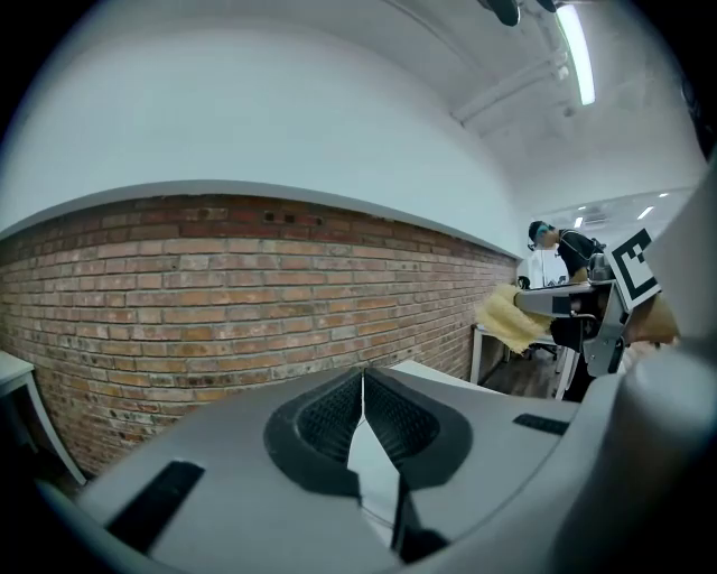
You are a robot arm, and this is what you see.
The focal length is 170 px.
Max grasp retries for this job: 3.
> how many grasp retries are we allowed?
Up to 3 grasp retries are allowed.
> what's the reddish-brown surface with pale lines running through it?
It's a brick wall.
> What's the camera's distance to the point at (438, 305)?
100.5 centimeters, roughly.
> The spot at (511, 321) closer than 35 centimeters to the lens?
Yes.
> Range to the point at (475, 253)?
Somewhere near 131.6 centimeters.
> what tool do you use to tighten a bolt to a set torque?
a torque wrench
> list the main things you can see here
A gripper with black fingers, a brick wall, white tables, a person, a black and white marker, a ceiling light and something soft and yellow.
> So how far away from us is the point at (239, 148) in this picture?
Roughly 37.4 centimeters from the viewpoint.
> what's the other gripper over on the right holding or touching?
a soft, yellow cloth-like item
